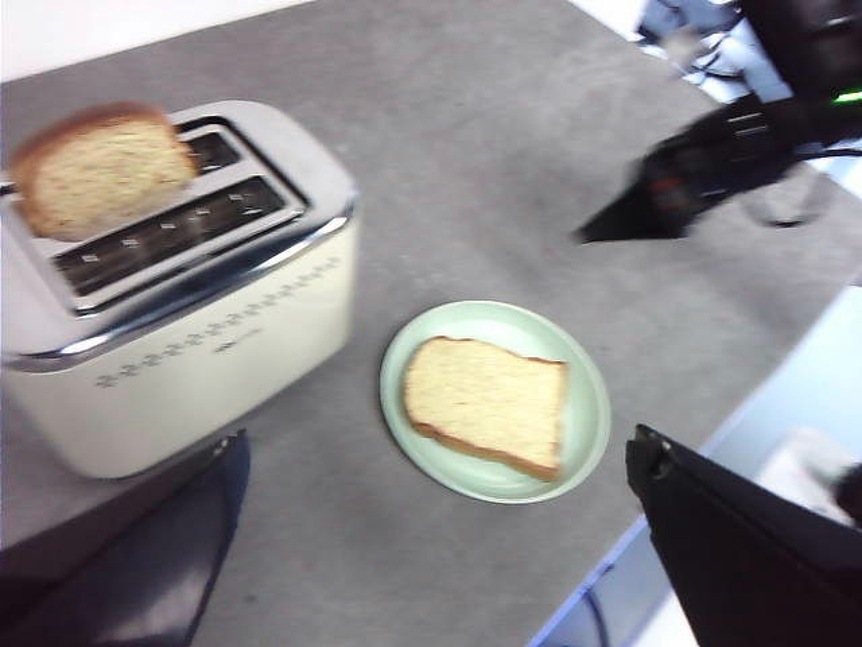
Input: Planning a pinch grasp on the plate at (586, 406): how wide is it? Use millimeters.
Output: Close to 213 mm.
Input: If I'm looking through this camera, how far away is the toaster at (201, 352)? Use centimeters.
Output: Roughly 39.7 cm.
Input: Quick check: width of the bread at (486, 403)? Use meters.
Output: 0.143 m
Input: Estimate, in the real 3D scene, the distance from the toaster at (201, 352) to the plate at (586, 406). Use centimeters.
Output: I get 34.6 cm.
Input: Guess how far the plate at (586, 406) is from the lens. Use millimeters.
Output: Somewhere near 574 mm.
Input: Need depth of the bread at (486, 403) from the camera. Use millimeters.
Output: I'd say 541 mm.
